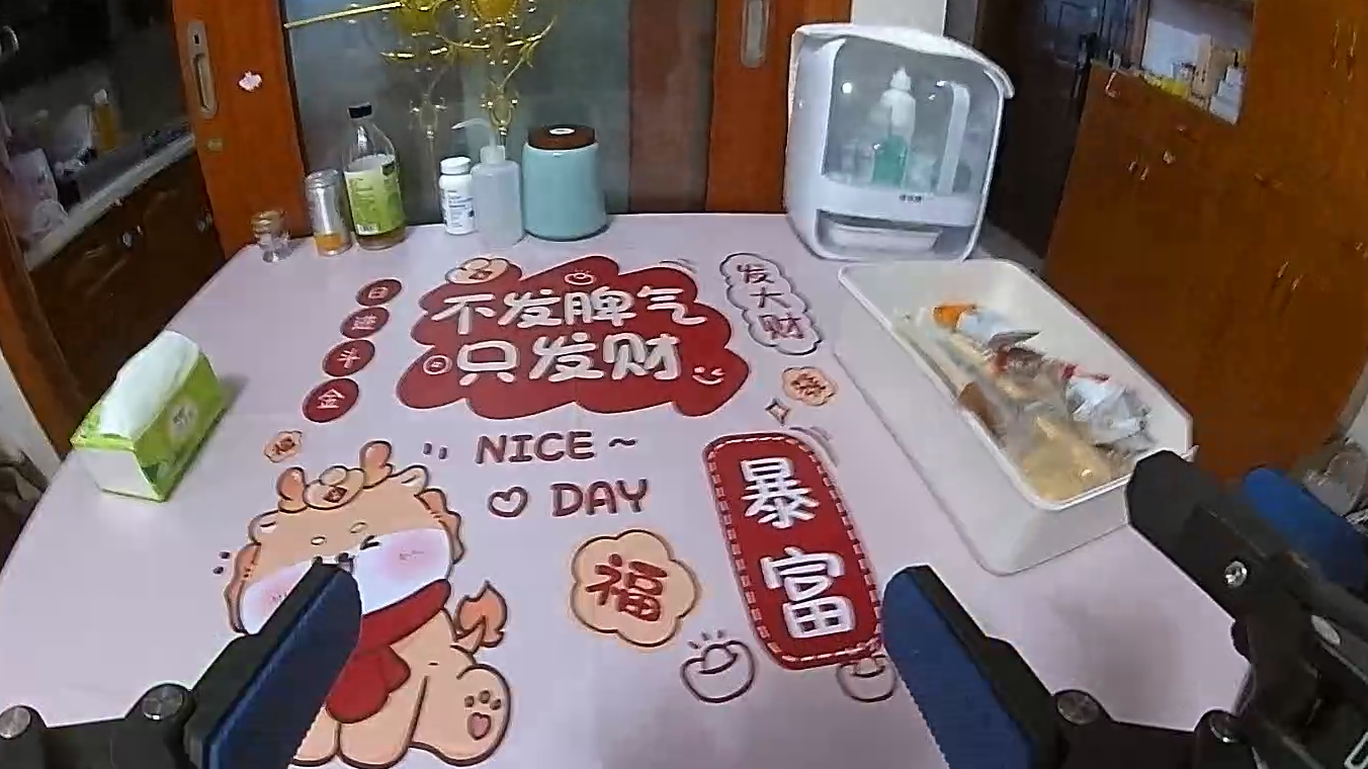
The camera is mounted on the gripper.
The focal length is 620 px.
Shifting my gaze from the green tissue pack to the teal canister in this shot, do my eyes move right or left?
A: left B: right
B: right
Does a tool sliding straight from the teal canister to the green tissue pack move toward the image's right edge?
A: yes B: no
B: no
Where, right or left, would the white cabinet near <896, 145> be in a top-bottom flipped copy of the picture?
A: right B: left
A: right
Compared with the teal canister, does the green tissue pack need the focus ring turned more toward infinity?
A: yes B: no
B: no
